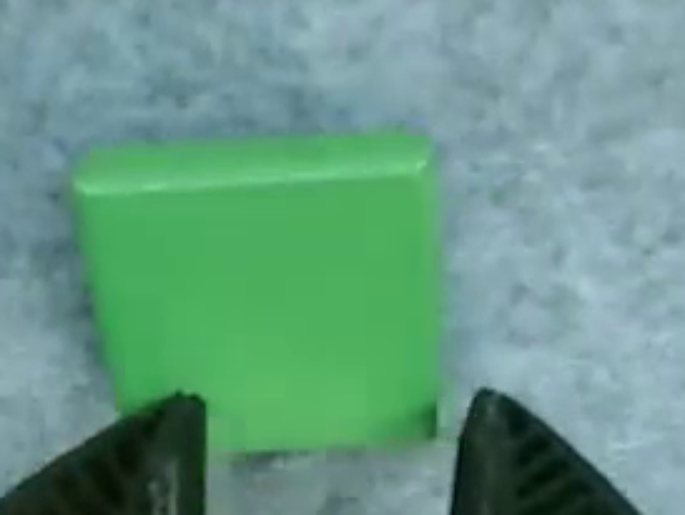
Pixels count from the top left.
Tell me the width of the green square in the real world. 3.5 centimetres
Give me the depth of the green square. 11.4 centimetres
